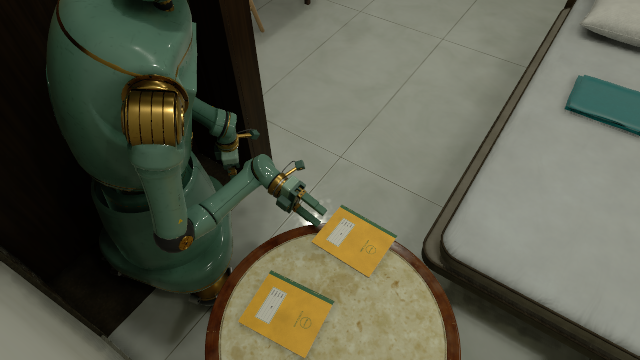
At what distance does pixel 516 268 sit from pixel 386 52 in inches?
65.78

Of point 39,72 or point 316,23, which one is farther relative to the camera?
point 316,23

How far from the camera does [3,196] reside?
50.59 inches

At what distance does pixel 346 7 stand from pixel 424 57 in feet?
2.411

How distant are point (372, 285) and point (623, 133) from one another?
4.025 ft

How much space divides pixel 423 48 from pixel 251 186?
1.855 m

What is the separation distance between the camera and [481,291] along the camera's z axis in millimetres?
1298

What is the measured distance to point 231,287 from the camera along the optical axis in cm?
104.6

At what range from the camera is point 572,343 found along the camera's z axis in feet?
3.955

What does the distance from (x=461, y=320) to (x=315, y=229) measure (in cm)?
72.5

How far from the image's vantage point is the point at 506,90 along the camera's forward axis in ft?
7.497

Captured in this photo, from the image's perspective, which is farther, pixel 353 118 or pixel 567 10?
pixel 567 10

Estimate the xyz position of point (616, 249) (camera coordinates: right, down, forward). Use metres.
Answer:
(0.904, 0.212, 1.256)

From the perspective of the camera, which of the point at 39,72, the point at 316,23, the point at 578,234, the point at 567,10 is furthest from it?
the point at 316,23

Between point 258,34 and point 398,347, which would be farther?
point 258,34

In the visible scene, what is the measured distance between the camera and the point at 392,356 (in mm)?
939

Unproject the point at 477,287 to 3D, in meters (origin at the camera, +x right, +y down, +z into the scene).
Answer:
(0.493, 0.337, 1.290)

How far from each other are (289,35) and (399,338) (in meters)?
2.151

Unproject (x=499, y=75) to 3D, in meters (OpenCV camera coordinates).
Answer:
(1.032, -0.601, 2.368)

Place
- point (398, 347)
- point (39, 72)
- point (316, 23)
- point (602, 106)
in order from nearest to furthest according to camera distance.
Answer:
point (398, 347) < point (39, 72) < point (602, 106) < point (316, 23)

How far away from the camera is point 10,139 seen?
1227mm

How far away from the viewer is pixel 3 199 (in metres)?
1.289

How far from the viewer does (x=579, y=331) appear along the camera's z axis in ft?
3.790
